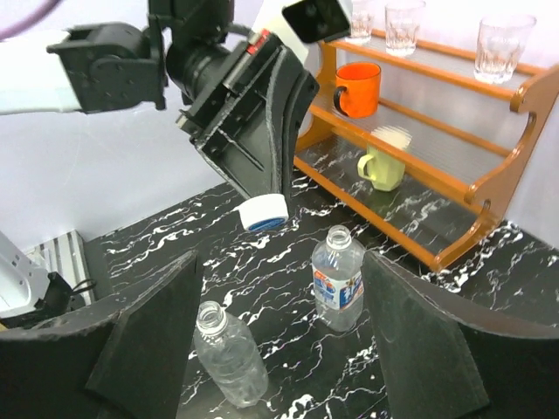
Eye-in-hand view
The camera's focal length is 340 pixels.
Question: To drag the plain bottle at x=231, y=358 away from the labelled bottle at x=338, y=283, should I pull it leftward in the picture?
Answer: yes

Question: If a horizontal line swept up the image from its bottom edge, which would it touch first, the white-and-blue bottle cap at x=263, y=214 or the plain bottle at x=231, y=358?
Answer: the plain bottle

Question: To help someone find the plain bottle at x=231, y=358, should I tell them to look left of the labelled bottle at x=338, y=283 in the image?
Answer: yes

